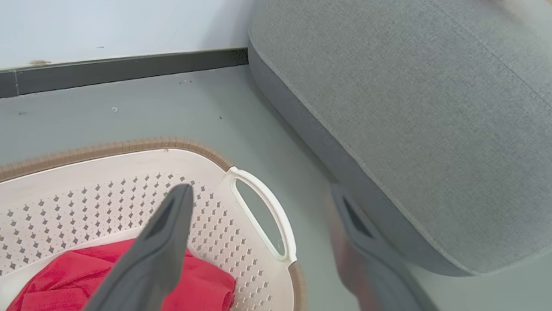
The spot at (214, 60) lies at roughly 0.666 m from the camera.
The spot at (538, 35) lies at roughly 0.407 m from the camera.
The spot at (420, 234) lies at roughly 0.474 m from the camera.
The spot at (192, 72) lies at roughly 0.649 m from the camera.
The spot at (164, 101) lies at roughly 0.569 m from the camera.
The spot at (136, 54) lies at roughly 0.534 m from the camera.
